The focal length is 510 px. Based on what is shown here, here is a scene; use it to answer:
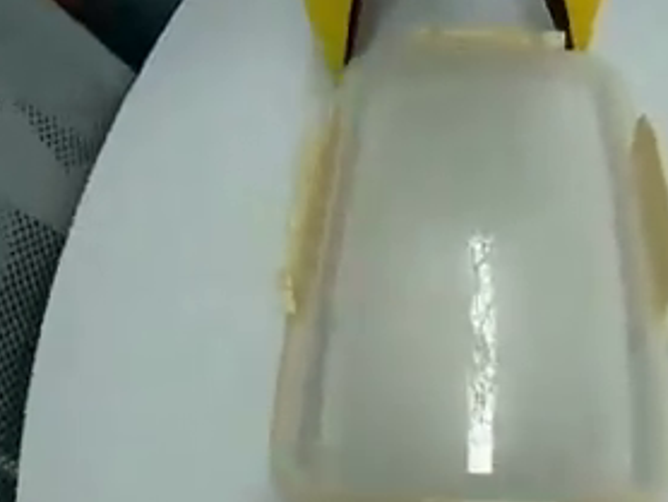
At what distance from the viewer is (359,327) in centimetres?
15.3

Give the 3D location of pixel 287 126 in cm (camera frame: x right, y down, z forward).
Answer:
(-2.0, -5.0, 20.1)

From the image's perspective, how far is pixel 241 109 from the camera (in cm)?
21.3

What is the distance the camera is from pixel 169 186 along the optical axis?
201mm

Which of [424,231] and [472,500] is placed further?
[424,231]

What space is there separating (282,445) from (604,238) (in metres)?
0.122

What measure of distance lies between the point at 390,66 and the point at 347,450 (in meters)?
0.153

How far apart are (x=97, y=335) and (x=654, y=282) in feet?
0.647

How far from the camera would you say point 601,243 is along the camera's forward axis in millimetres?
148

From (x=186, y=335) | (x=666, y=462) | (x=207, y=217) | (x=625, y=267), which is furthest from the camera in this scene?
(x=207, y=217)

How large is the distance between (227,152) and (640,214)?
159mm

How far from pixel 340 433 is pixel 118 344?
89mm

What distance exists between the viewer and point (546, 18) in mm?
208

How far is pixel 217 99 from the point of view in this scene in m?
0.220

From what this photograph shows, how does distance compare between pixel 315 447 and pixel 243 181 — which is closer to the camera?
pixel 315 447

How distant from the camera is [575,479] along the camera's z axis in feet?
0.381

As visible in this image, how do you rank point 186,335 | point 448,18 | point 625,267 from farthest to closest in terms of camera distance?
point 448,18
point 186,335
point 625,267

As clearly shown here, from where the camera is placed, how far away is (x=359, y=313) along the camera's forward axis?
0.155 meters

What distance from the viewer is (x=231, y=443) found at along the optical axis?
0.145 m

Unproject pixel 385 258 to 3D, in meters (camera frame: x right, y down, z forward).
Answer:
(0.017, 0.002, 0.163)

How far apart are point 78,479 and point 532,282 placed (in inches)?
6.72

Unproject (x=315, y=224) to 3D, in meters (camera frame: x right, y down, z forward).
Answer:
(-0.006, -0.009, 0.172)

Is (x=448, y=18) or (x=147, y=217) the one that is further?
(x=448, y=18)
